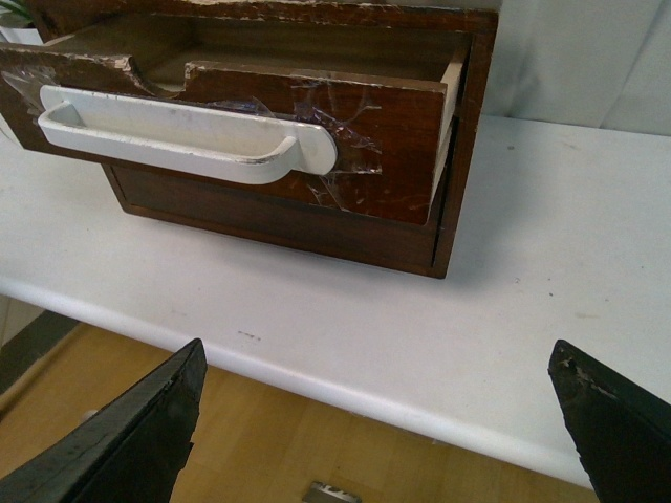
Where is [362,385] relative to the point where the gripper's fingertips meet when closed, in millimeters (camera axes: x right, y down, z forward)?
(11, 71, 202)

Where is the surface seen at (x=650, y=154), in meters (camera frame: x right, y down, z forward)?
(0.391, -0.127, 0.513)

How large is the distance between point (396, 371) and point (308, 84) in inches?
8.17

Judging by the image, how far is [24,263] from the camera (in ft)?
1.37

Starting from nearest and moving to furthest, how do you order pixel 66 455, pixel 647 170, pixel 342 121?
pixel 66 455
pixel 342 121
pixel 647 170

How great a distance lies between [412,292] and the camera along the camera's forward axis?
0.36m

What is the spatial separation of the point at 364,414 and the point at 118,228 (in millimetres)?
328

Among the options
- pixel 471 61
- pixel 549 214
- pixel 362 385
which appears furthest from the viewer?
pixel 549 214

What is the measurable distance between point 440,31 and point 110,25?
0.897ft

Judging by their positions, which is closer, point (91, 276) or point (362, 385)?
point (362, 385)

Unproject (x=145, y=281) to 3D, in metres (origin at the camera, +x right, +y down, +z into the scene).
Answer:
(-0.179, 0.023, 0.389)

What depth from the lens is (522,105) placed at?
574 mm

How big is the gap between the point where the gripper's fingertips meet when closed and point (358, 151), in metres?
0.14

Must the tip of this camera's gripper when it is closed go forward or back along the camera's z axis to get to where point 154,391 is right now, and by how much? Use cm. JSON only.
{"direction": "back", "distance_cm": 2.2}

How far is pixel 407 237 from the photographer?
34.9 cm

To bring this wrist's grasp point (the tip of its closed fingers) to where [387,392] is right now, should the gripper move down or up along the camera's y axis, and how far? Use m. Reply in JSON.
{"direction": "down", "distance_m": 0.075}

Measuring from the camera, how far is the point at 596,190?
466 mm

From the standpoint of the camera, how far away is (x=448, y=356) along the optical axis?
316 millimetres

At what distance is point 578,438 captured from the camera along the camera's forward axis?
0.293 ft

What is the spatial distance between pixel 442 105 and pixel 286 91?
79mm

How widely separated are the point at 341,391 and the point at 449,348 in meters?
0.09

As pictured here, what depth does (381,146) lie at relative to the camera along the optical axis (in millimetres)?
215

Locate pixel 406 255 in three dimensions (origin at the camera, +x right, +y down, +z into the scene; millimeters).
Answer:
(61, -1, 363)

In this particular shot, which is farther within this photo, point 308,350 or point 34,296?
point 34,296

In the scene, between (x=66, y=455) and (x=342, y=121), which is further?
(x=342, y=121)

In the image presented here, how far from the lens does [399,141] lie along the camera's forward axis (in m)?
0.21

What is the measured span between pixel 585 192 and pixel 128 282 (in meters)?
0.49
